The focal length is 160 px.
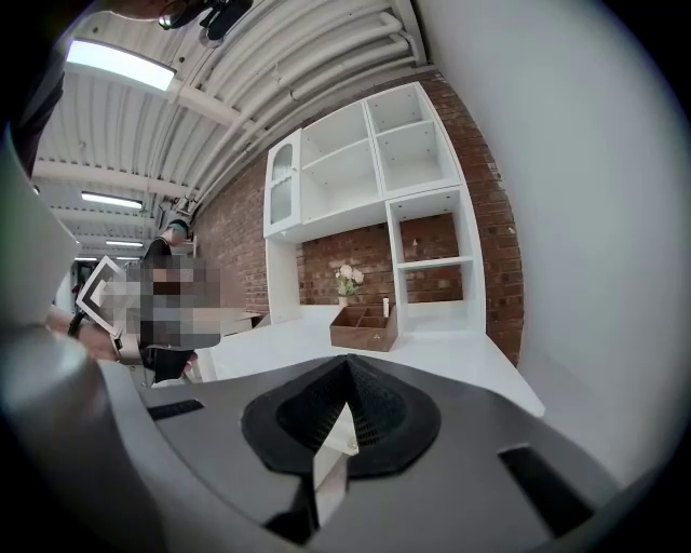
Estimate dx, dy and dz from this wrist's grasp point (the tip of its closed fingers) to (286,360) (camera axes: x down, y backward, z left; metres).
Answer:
(0.193, -0.321, 0.168)

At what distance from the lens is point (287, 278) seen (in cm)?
100.9

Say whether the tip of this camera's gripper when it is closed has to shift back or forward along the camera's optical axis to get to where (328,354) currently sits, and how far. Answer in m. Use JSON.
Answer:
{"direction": "forward", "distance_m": 0.348}

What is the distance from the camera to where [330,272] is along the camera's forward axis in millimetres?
1049

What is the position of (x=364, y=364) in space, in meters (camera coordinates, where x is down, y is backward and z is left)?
(0.055, -0.093, -0.011)

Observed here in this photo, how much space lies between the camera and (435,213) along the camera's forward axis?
67.0 centimetres

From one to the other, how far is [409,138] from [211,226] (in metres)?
2.866

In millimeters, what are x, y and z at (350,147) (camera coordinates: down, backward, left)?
(-595, -643, -17)

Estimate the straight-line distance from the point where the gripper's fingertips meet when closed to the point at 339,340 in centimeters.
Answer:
42.6

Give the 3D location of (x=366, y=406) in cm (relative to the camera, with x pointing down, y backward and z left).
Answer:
(7.5, -7.9, -1.1)

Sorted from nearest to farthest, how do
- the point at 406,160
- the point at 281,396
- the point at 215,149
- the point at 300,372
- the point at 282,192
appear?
the point at 281,396, the point at 300,372, the point at 406,160, the point at 282,192, the point at 215,149

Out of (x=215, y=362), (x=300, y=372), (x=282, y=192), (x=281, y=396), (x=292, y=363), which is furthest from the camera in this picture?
(x=282, y=192)

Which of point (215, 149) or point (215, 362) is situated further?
point (215, 149)

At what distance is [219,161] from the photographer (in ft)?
4.948

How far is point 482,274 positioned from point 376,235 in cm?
59.0

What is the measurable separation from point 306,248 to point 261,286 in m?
0.626

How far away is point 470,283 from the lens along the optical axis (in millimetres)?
510

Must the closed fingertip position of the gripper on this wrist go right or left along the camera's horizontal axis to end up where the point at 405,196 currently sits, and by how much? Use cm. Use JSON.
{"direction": "right", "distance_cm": 22.1}

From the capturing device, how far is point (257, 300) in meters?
1.436

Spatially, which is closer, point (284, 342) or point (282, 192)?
point (284, 342)

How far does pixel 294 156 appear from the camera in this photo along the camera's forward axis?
2.569 ft

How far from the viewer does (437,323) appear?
0.591 metres

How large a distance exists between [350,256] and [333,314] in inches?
14.40

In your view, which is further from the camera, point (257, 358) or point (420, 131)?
point (420, 131)

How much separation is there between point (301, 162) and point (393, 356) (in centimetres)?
99.2

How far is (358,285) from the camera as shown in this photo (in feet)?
2.795

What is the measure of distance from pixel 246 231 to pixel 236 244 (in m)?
0.241
